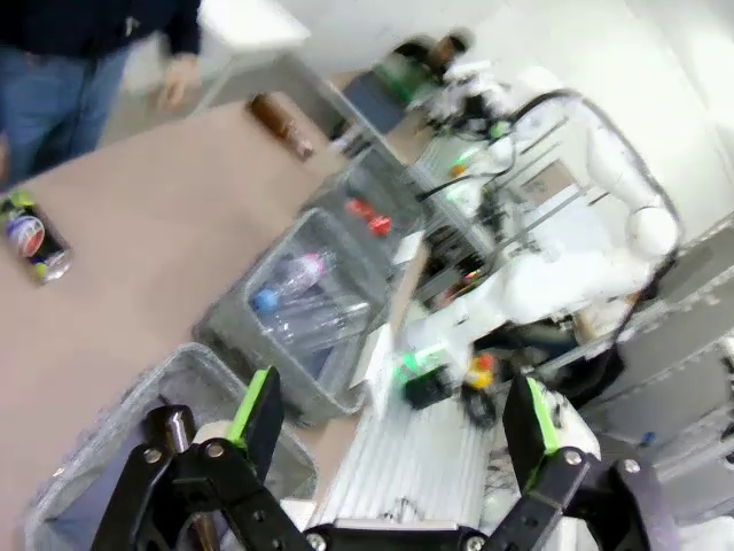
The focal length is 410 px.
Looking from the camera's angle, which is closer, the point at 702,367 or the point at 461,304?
the point at 461,304

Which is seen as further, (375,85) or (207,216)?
(375,85)

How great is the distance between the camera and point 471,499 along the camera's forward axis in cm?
90.0

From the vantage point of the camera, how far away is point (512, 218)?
217.8 centimetres

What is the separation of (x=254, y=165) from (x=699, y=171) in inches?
137.26

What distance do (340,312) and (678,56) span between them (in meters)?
3.240

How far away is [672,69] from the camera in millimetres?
2223

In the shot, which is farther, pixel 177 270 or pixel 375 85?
pixel 375 85

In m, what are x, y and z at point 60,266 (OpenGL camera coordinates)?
(-0.368, 0.035, -0.385)

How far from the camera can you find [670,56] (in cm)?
217.7

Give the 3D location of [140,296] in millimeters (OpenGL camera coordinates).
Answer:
(-293, 1, -460)

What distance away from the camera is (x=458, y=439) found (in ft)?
3.283

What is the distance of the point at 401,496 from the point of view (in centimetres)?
76.5

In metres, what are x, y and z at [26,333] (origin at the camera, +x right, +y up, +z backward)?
(-0.363, -0.038, -0.321)

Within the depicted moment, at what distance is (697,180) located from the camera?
259.4 cm

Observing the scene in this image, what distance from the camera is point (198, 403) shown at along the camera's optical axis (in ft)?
1.406

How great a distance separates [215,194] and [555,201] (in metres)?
1.610

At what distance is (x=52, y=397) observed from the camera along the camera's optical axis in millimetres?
312

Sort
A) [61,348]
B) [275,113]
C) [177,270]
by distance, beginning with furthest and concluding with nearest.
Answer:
[275,113] → [177,270] → [61,348]

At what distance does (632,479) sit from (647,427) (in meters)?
2.904

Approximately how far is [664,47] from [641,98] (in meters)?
0.486

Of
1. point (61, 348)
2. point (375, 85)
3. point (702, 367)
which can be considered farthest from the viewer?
point (702, 367)

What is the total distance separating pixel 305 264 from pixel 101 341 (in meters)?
0.329
